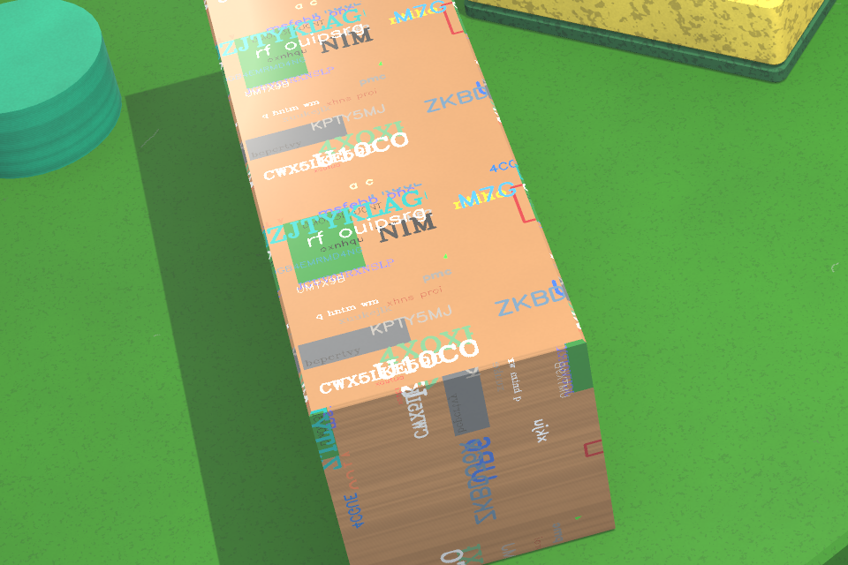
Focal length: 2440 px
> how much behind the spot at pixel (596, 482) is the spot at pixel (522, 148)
129mm
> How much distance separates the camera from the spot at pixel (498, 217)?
624mm
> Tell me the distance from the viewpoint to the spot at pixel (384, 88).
669mm
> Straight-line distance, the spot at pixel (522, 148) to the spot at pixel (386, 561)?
174mm
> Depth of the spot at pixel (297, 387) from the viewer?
692mm
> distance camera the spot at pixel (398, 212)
631mm
